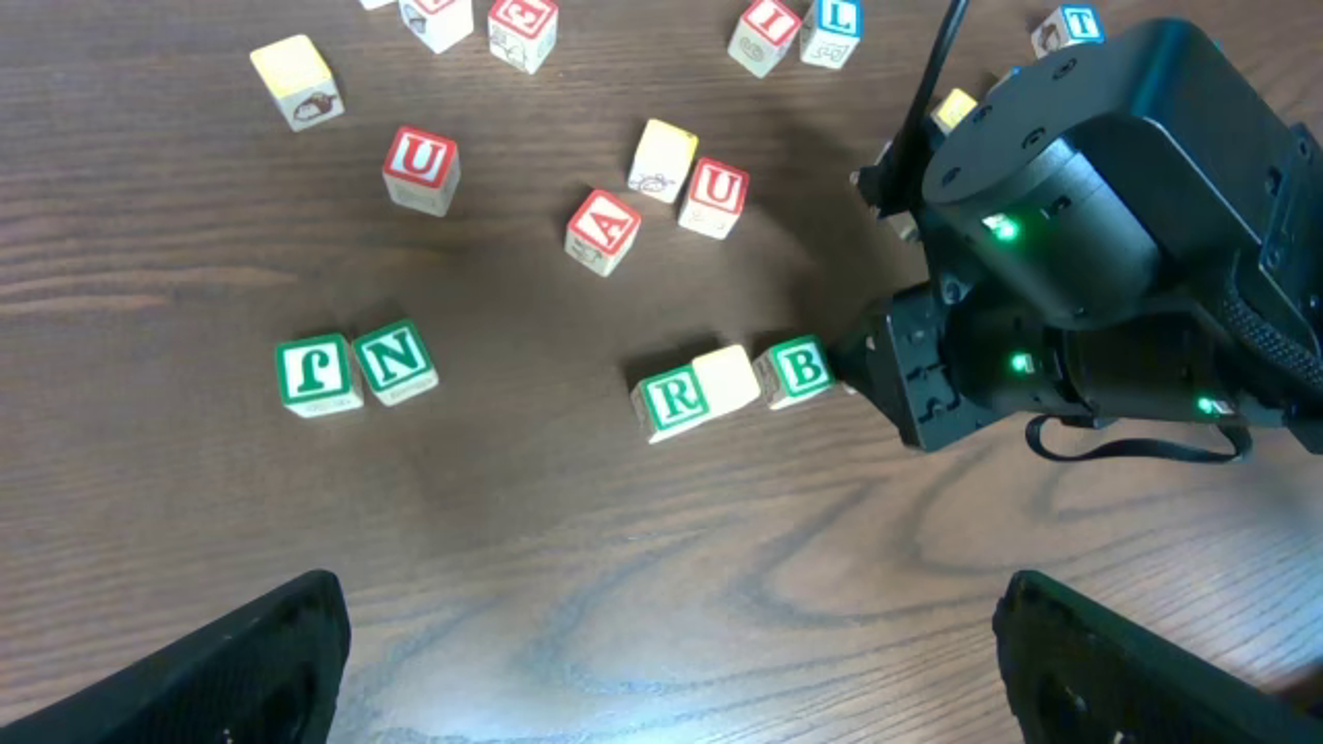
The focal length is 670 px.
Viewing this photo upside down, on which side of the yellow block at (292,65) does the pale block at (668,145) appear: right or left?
Left.
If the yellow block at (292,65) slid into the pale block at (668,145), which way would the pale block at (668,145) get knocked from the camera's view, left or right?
Right.
